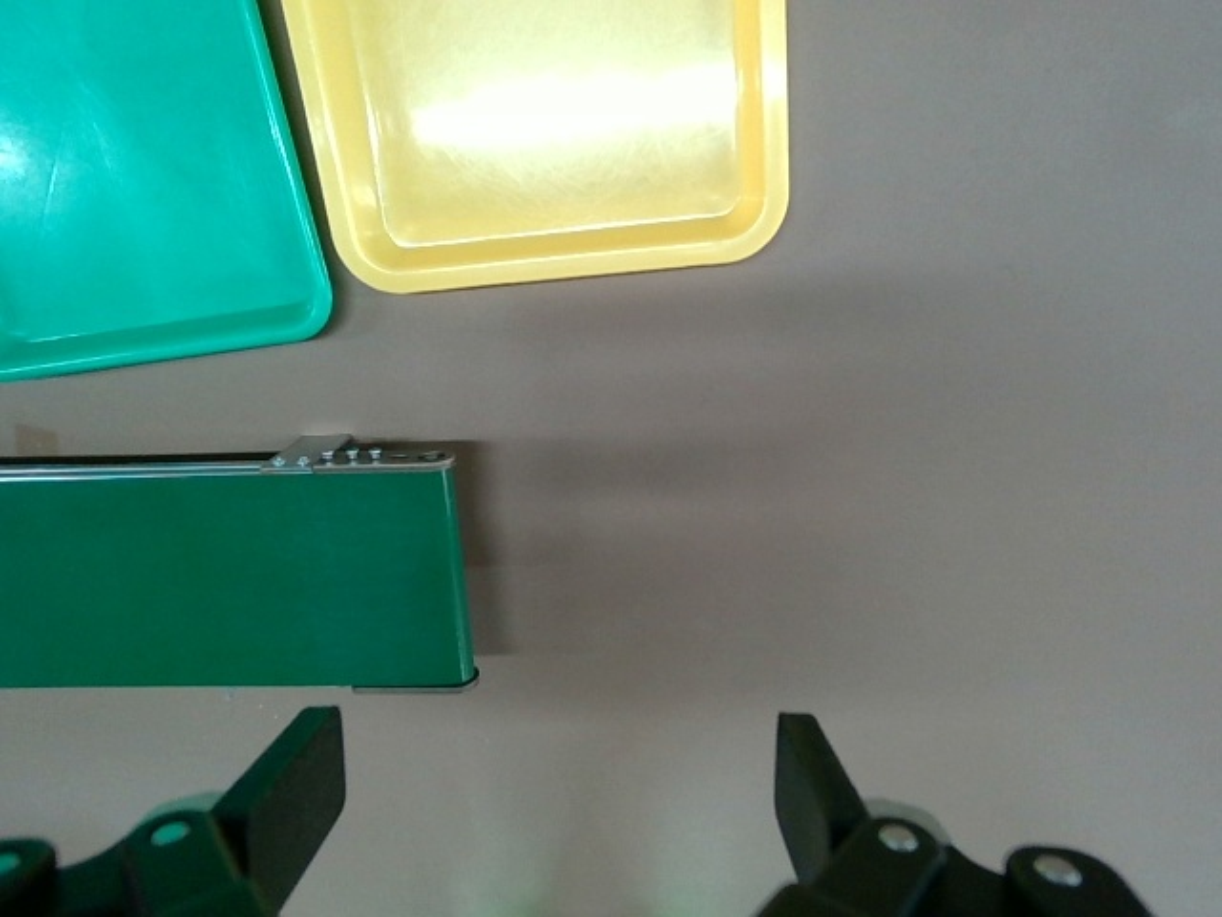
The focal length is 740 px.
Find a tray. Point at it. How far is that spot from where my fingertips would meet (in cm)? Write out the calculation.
Where the fingertips would meet: at (567, 731), depth ≈ 16.4 cm
Tray: at (506, 142), depth ≈ 43.6 cm
Forward = object depth - fingertip depth = 43.6 - 16.4 = 27.2 cm
Right of the fingertips ≈ -5.4 cm
Down from the fingertips ≈ -24.9 cm
Straight-line distance = √(forward² + right² + down²) = √(27.2² + (-5.4)² + (-24.9)²) = 37.3 cm
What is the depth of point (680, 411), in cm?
49.0
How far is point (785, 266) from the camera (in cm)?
45.7
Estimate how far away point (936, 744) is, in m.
0.574
